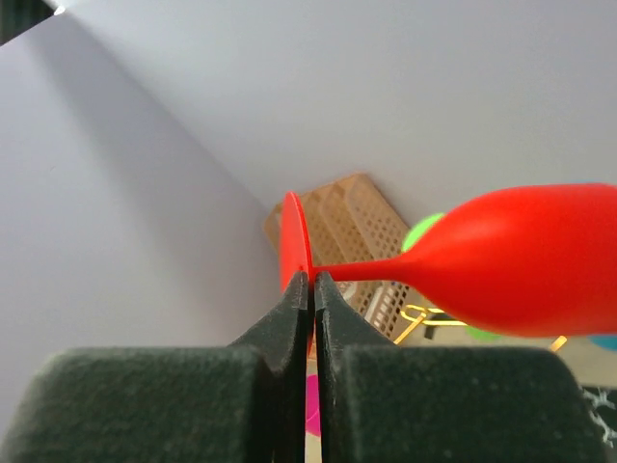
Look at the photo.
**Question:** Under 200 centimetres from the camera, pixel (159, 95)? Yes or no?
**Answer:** yes

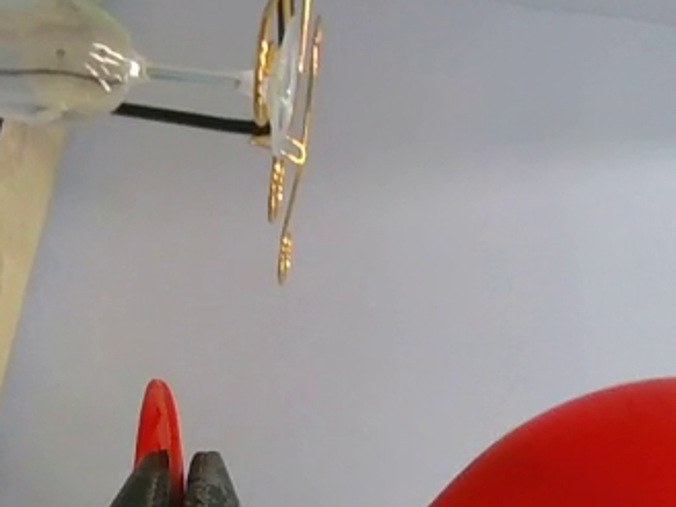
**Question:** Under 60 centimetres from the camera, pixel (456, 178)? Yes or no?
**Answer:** no

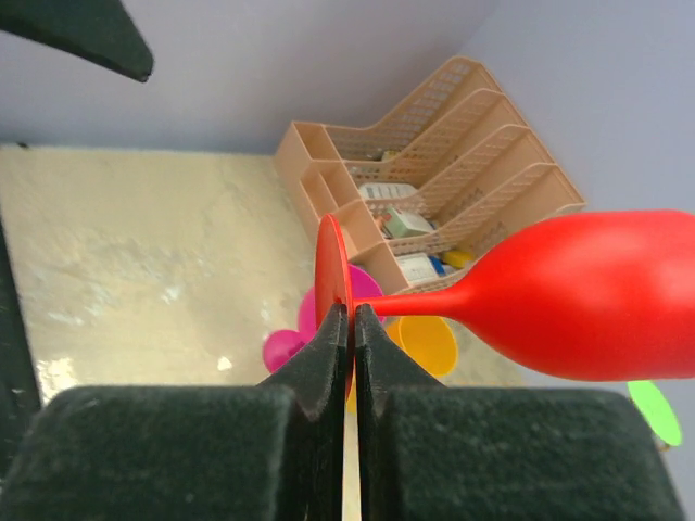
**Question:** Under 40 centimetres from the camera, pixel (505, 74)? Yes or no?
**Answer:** no

